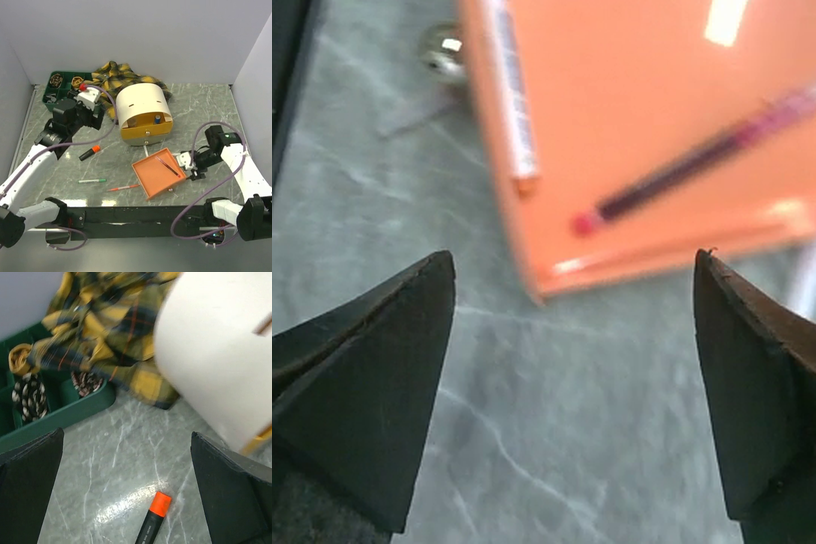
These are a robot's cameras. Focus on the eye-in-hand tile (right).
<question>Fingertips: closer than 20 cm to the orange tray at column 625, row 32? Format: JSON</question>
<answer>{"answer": true}</answer>
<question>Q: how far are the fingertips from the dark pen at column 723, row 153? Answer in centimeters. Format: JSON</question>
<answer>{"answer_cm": 13.7}</answer>
